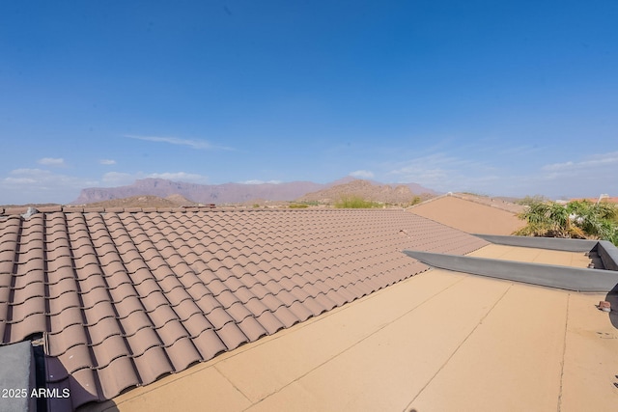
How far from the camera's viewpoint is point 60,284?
3.13 m

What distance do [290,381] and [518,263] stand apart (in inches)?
258

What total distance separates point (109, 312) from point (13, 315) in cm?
83

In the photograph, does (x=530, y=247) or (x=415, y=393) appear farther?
(x=530, y=247)

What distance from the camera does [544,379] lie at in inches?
117

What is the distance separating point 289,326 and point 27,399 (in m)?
2.70

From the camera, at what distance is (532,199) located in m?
16.6

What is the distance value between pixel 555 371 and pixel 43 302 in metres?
6.05

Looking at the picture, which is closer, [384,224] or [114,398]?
[114,398]

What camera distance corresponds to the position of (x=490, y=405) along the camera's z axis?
8.50 feet

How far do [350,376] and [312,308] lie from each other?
4.75ft

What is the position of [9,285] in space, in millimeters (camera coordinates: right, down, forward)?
(-3466, 915, 2932)

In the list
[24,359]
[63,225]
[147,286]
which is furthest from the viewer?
[63,225]

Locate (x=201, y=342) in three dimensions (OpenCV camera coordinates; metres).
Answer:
(-1.26, 1.59, 2.96)

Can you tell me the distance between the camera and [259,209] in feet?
28.8

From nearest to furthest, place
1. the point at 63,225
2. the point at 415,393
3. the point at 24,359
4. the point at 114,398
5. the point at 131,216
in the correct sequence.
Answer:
1. the point at 24,359
2. the point at 114,398
3. the point at 415,393
4. the point at 63,225
5. the point at 131,216

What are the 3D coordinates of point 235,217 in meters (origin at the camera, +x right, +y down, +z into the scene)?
(-2.19, 0.34, 7.52)

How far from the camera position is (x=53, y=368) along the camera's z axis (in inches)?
86.4

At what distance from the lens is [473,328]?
4125mm

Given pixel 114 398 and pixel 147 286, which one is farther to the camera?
pixel 147 286

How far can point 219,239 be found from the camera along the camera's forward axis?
5703mm

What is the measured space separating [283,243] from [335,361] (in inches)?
140

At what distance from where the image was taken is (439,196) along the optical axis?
19.8m
